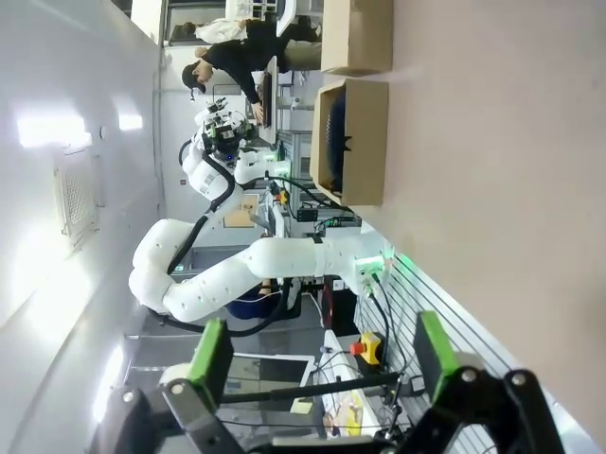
Operator: Given the spot at [556, 48] and the spot at [105, 82], return the one closer to the camera.
Robot: The spot at [556, 48]
Operator: From this vantage point, how far off is the spot at [352, 347]?
Robot: 97.4cm
Operator: Would you say the spot at [223, 439] is behind the spot at [360, 291], depth-wise, from the camera's view? Reply YES or NO.
Robot: NO
Operator: Distance of the spot at [76, 68] from the lens?
Robot: 236.8cm
Operator: Is the spot at [316, 379] at less than 63cm from the camera? Reply YES or NO.
Robot: NO
